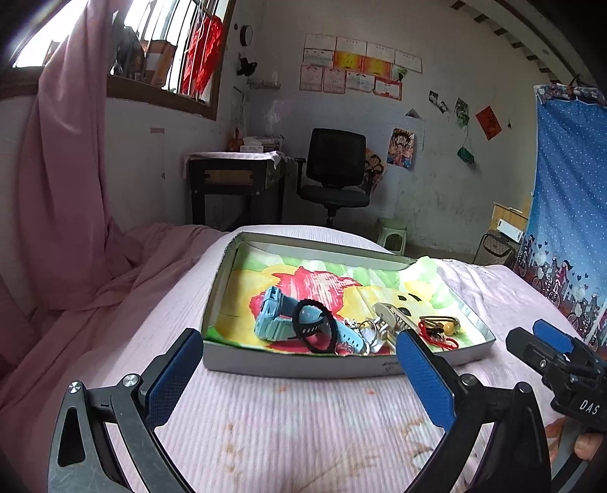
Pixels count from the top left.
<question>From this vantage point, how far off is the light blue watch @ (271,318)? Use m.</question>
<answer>0.191 m</answer>
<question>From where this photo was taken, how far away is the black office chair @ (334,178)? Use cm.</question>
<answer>175.6 cm</answer>
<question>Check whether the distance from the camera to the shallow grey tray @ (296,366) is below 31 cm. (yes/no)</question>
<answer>yes</answer>
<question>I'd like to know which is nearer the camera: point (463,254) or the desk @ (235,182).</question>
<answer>the desk @ (235,182)</answer>
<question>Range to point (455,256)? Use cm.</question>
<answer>220.3 cm</answer>
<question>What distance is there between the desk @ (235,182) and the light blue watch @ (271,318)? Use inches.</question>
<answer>35.6 in</answer>
